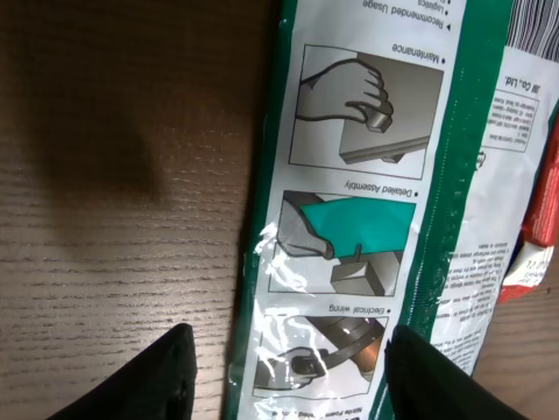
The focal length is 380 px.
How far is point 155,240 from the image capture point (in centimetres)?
13.2

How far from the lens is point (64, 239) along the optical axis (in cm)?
12.2

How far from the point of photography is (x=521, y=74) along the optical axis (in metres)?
0.145

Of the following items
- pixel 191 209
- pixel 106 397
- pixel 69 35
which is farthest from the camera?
pixel 191 209

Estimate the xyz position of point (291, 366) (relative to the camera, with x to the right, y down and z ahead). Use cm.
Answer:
(0.5, 6.1, 14.8)

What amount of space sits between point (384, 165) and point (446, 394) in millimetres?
87

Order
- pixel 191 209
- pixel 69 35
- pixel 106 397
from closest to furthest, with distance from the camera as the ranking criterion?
1. pixel 106 397
2. pixel 69 35
3. pixel 191 209

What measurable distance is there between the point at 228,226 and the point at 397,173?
2.53 inches

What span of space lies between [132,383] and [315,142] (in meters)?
0.089

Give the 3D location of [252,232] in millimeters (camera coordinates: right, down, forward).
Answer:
(-10, 8, 134)

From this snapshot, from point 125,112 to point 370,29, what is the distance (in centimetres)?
8.2

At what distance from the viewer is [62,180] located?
117 millimetres

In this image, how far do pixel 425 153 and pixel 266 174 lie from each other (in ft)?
0.194

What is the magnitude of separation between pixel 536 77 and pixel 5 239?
0.201 metres

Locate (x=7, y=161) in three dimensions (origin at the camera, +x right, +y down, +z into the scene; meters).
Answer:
(-0.079, -0.014, 0.111)

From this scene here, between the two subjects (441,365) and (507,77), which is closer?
(441,365)

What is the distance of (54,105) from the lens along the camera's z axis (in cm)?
11.1

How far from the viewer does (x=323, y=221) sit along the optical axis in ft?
0.439

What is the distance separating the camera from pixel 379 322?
0.151 meters

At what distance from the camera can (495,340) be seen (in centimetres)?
21.2

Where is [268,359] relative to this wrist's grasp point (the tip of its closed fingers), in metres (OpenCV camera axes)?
(-0.006, 0.024, 0.050)

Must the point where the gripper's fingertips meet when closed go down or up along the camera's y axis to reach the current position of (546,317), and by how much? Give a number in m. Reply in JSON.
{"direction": "down", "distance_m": 0.032}

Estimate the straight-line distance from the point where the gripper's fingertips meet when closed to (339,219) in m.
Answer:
0.054

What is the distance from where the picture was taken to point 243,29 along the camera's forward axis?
12.3 centimetres

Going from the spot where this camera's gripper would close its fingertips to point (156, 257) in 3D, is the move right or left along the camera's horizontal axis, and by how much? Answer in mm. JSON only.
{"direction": "left", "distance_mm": 45}

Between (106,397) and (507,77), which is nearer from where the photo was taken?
(106,397)

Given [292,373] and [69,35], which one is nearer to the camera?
[69,35]
